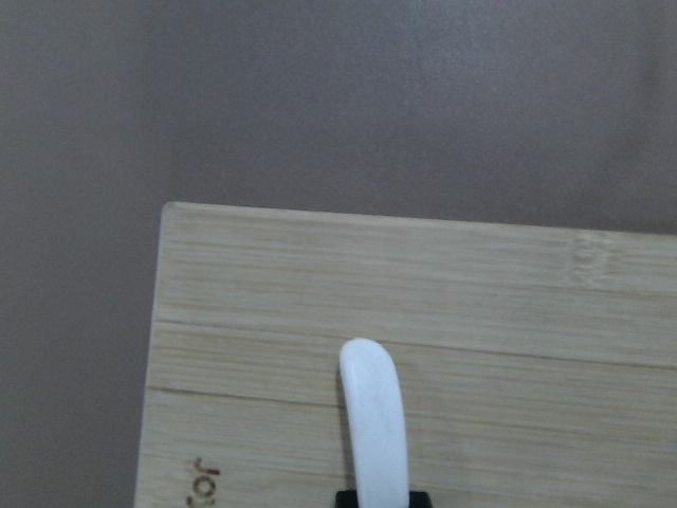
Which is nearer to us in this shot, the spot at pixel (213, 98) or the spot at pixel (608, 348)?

The spot at pixel (608, 348)

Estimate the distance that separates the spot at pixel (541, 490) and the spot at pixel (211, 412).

~10.9 cm

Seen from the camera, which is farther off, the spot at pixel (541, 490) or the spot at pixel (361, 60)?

The spot at pixel (361, 60)

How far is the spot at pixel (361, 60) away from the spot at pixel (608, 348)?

~13.0 cm

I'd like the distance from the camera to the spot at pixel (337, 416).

~15.9 cm

